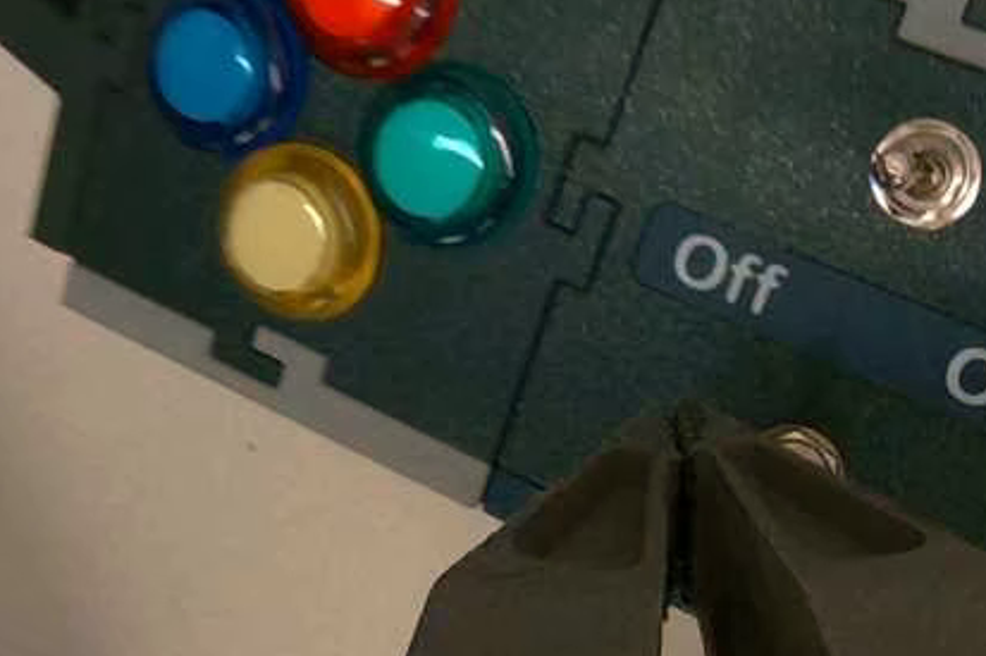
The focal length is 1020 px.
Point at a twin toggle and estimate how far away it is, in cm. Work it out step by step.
Position in the image: (925, 175)
Endpoints: (870, 175), (982, 175)
Span in pixels = 982 - 870 = 112 px
Actual span ~ 1.7 cm
Depth = focal length * actual span / span in pixels = 1020 * 1.7 / 112 = 15.5 cm
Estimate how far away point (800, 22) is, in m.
0.160
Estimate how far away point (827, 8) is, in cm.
15.9
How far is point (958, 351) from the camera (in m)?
0.159
